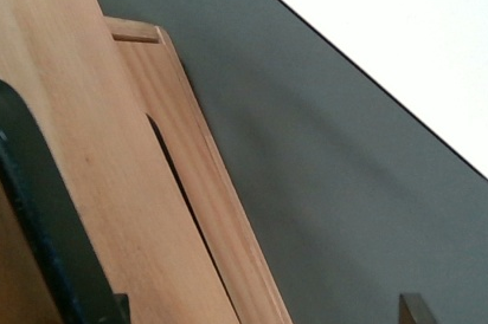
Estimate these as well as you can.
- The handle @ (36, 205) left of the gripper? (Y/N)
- Y
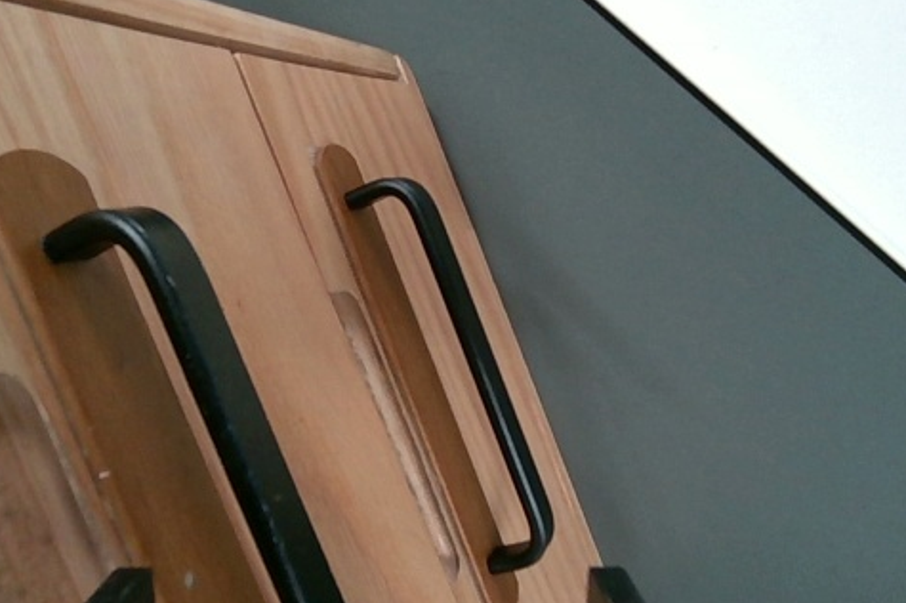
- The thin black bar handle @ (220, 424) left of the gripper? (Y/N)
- Y
